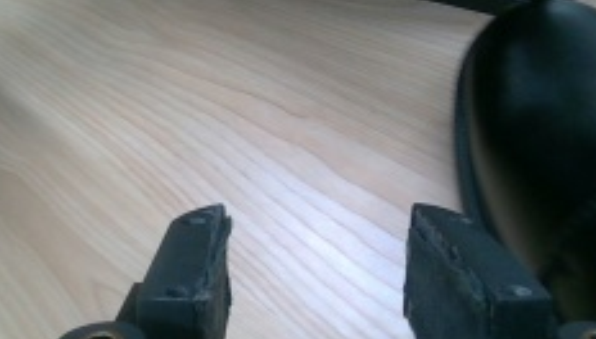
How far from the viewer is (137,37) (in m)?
0.367

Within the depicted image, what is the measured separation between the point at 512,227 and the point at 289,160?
122 millimetres

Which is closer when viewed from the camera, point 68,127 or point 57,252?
point 57,252

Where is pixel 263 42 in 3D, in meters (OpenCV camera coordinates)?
(-0.020, -0.073, 0.329)

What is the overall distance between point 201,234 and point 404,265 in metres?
0.147

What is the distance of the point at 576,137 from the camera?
0.164 meters

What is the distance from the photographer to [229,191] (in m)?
0.267

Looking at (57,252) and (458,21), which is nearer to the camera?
(57,252)

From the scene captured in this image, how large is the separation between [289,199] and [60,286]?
11.8 centimetres

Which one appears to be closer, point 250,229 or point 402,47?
point 250,229

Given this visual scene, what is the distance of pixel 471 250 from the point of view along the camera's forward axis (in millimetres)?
83

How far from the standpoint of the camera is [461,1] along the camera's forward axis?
0.298m

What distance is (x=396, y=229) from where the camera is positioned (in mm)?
231

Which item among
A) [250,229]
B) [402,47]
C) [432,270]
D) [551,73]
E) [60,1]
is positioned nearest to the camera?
[432,270]

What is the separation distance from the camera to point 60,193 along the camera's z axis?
0.980ft

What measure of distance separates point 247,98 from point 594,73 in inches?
6.75

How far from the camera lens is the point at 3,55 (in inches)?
15.87

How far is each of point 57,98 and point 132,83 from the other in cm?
5.3

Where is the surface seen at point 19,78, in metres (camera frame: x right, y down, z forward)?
(-0.190, -0.062, 0.379)

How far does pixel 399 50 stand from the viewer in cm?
29.5

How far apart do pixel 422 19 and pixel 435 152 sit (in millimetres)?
90

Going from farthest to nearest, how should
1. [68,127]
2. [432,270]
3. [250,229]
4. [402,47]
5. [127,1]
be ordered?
1. [127,1]
2. [68,127]
3. [402,47]
4. [250,229]
5. [432,270]

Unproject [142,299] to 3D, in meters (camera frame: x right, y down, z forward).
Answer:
(-0.020, 0.017, 0.070)
